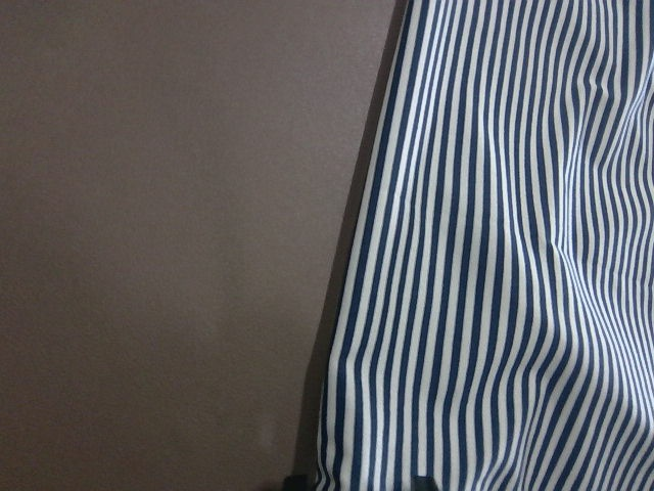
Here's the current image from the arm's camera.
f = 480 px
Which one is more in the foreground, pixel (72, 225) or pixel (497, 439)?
Pixel (72, 225)

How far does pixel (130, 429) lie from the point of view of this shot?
14.2 cm

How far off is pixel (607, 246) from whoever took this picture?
22.4 cm

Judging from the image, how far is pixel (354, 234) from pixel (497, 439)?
9.5 cm

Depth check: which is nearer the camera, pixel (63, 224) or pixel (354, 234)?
Pixel (63, 224)

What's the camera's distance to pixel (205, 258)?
15.6 cm

